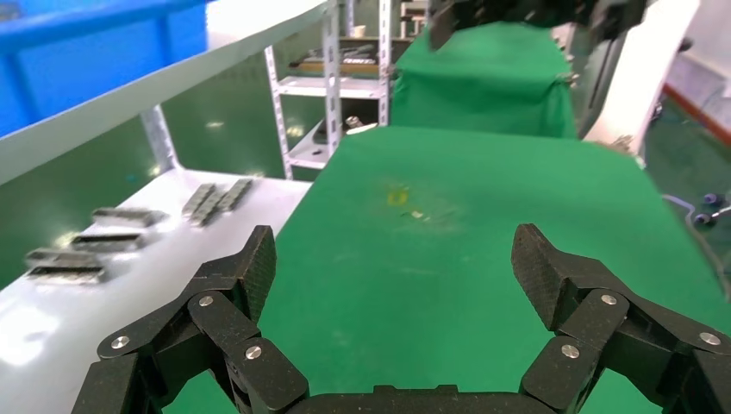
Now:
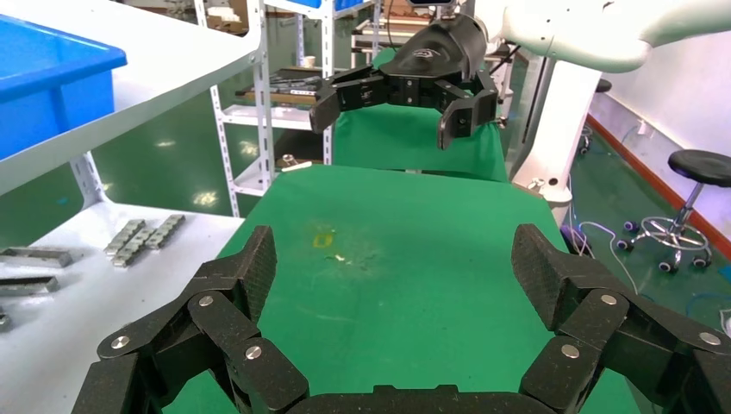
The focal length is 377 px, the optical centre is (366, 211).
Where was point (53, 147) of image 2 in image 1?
[161, 79]
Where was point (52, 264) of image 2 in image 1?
[136, 224]
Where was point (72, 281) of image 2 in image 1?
[156, 239]
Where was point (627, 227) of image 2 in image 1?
[707, 200]
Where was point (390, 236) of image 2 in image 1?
[467, 194]
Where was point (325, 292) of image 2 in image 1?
[406, 247]
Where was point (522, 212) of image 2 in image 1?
[605, 171]
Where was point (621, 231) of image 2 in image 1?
[700, 205]
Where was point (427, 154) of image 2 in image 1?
[492, 117]
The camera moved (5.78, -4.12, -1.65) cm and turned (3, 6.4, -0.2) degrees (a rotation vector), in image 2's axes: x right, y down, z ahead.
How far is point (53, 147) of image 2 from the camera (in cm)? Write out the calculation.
Same point in image 1: (161, 79)
Lens distortion: small
With the camera's turn undone = (161, 79) rotated by (-3, -6.4, 0.2) degrees = (107, 92)
Shift in y = 92 - 147 = -55 px
Pixels from centre = 92 - 211 = -119 px
Depth = (focal length * move down - pixels from centre * move ahead) / shift = (377 * (-4.12) - (-119) * (-1.65)) / (-55) = (-1553.24 - 196.35) / (-55) = -1749.59 / (-55) = 31.8 cm
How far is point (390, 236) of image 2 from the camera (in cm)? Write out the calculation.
Same point in image 1: (467, 194)
Lens distortion: small
With the camera's turn undone = (467, 194) rotated by (-3, -6.4, 0.2) degrees = (423, 214)
Shift in x = 423 - 390 = 33 px
Pixels from centre = 423 - 366 = 57 px
Depth = (focal length * move right - pixels from centre * move ahead) / shift = (377 * 5.78 - 57 * (-1.65)) / 33 = (2179.06 - (-94.05)) / 33 = 2273.11 / 33 = 68.9 cm
